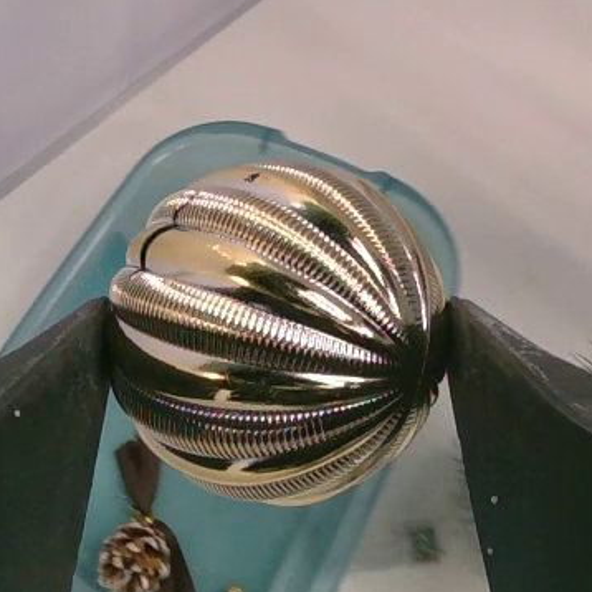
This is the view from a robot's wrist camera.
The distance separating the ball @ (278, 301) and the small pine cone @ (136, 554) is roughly 35 cm.
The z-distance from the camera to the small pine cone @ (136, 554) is 40 cm.
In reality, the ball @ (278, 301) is 6 cm wide.
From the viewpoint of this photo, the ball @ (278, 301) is 12 cm away.
